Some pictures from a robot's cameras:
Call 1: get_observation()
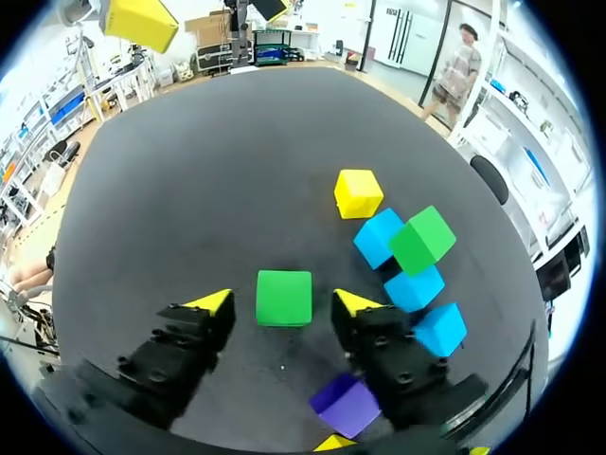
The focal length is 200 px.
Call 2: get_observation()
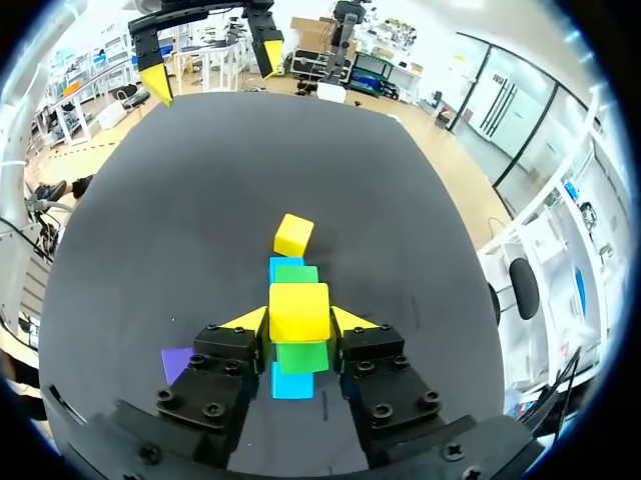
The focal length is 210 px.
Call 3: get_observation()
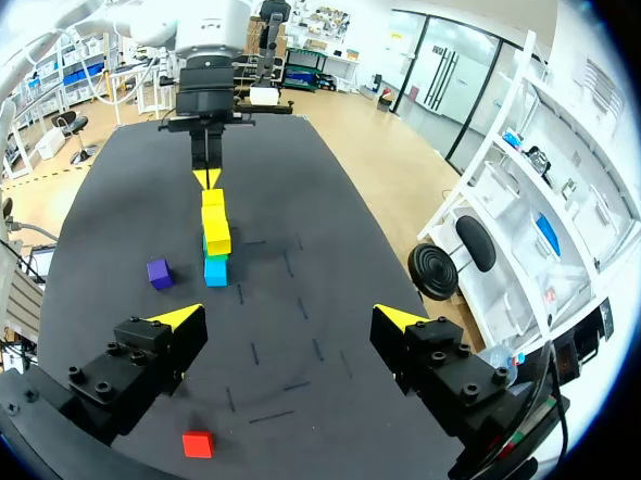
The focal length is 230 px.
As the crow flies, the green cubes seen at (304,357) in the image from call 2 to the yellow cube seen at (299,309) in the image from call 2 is 4.1 cm.
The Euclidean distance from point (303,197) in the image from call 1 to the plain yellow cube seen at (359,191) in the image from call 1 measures 5.1 cm.
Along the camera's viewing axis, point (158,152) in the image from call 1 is 20.3 cm out.
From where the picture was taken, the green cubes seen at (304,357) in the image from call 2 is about 11.4 cm away.
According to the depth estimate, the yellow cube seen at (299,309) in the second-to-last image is 10.0 cm from the camera.
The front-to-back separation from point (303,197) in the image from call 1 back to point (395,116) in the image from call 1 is 12.9 cm.
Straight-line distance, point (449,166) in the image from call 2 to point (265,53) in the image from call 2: 268.6 cm.
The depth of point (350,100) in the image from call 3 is 355.6 cm.
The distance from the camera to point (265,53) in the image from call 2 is 13.3 cm.
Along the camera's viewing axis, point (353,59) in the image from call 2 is 244.3 cm out.
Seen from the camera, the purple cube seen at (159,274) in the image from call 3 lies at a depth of 25.5 cm.
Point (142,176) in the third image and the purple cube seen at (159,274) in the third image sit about 28.5 cm from each other.
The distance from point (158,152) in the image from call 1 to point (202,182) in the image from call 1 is 10.0 cm.
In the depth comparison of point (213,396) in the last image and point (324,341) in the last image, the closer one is point (213,396) in the last image.
